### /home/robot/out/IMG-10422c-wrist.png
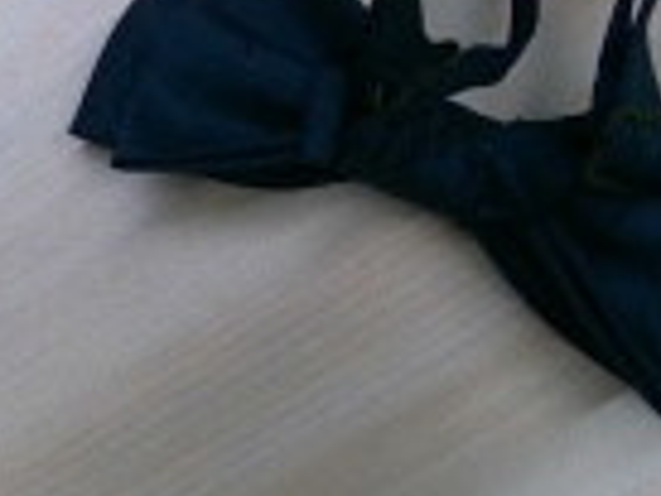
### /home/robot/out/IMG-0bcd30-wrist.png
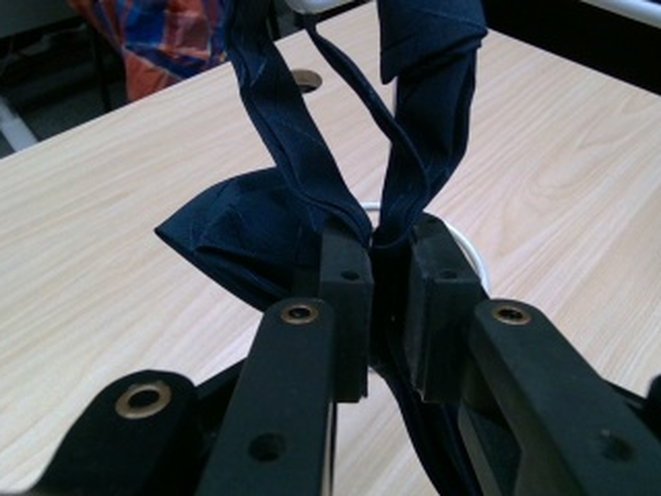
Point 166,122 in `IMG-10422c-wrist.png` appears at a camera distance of seventeen centimetres.
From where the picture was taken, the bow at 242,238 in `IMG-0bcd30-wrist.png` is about twelve centimetres away.
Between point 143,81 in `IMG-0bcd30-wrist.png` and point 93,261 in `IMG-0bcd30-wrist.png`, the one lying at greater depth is point 143,81 in `IMG-0bcd30-wrist.png`.
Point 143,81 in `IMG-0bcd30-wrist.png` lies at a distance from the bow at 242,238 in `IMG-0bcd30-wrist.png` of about ninety-four centimetres.
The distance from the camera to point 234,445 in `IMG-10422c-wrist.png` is eighteen centimetres.
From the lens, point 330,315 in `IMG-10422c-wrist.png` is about eighteen centimetres away.
